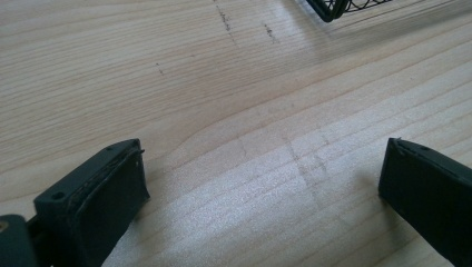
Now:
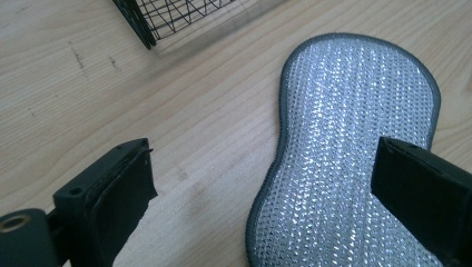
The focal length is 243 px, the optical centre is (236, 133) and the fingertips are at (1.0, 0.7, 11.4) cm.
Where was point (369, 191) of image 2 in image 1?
out of view
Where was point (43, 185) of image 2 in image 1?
[166, 168]
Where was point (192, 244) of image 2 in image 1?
out of view
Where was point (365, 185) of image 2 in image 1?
out of view
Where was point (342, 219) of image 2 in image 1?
out of view
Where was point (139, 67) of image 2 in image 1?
[304, 43]
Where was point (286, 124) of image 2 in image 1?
out of view
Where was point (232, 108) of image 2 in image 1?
[445, 122]
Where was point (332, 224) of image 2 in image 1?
out of view
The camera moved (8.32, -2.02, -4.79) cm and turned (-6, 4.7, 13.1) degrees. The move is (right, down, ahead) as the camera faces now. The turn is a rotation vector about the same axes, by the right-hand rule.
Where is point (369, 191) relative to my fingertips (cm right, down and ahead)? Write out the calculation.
Match in image 1: out of view, so can't triangulate
Estimated depth: about 12.4 cm
Right of the camera = (x - centre x) * depth / focal length = (369 - 236) * 12.4 / 243 = 6.8 cm
Down from the camera = (y - centre y) * depth / focal length = (191 - 133) * 12.4 / 243 = 3.0 cm
Offset = (right, down, depth) - fingertips = (6.8, 3.0, 12.4) - (1.0, 0.7, 11.4) = (5.8, 2.3, 1.0) cm
If I closed now, would that point be between the fingertips? no
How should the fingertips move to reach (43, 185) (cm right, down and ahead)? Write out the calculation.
Match in image 1: (166, 168)
Lens distortion: small
Corrected for the turn = (166, 168) rotated by (6, -4.7, -13.1) degrees = (152, 160)
Parallax in x = 152 - 43 = 109 px
Pixels from centre = 152 - 236 = -84 px
Depth = (focal length * move right - pixels from centre * move ahead) / parallax = (243 * 8.32 - (-84) * (-4.79)) / 109 = (2021.76 - 402.36) / 109 = 1619.4 / 109 = 14.9 cm
Right of the camera: about -12.0 cm
Down from the camera: about 3.2 cm
Offset = (right, down, depth) - fingertips = (-12.0, 3.2, 14.9) - (1.0, 0.7, 11.4) = (-13.0, 2.5, 3.5) cm
If I closed now, would that point be between the fingertips? no
